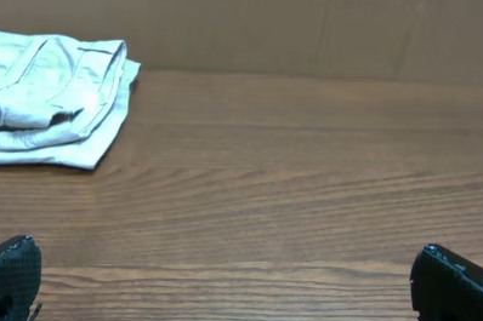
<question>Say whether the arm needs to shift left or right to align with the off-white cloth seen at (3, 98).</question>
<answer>Left</answer>
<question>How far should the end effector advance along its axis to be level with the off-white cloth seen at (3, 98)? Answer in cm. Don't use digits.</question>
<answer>Thirty-one centimetres</answer>
